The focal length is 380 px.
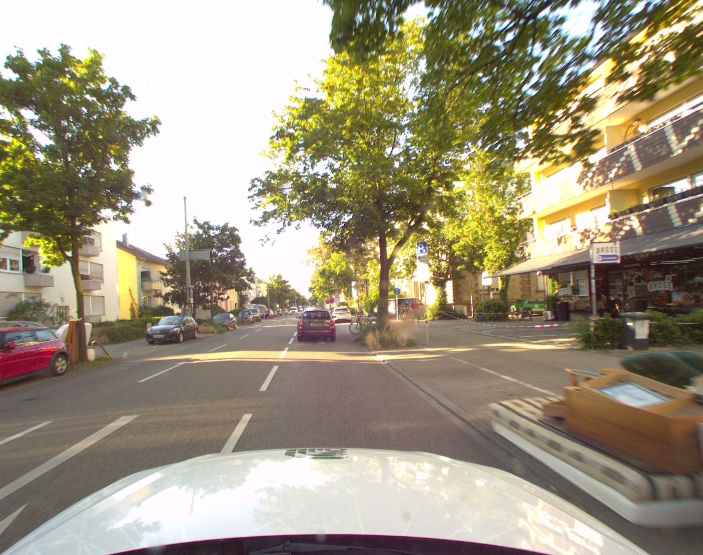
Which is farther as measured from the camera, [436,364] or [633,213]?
[633,213]

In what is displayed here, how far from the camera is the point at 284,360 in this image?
415 inches

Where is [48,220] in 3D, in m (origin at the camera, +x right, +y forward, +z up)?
(-9.10, 10.47, 1.69)

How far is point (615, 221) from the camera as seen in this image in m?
17.2

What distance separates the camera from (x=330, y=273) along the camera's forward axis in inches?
1523

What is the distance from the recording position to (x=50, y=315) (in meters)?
24.3

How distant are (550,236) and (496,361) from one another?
56.6ft

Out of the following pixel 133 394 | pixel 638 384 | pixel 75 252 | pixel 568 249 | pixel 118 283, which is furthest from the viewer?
pixel 118 283

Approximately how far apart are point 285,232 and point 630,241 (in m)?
13.2

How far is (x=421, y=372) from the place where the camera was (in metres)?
8.47

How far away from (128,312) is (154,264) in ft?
24.5

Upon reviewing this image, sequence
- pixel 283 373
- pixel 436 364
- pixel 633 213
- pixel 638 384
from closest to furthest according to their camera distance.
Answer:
pixel 638 384 < pixel 283 373 < pixel 436 364 < pixel 633 213

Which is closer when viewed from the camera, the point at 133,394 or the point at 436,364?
the point at 133,394

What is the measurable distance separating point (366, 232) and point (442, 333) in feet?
19.8

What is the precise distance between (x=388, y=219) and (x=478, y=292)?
2289cm

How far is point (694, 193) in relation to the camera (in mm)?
14042

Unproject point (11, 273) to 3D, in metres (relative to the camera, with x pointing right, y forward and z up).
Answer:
(-21.35, 21.50, 0.31)

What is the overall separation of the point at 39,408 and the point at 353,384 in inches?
223

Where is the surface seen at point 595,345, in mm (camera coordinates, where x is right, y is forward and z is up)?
(6182, 10411, -1778)

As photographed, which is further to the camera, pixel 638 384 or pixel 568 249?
pixel 568 249

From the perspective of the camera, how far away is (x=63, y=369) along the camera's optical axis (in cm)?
968

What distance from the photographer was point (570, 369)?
461 centimetres

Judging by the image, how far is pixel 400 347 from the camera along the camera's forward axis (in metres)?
13.2
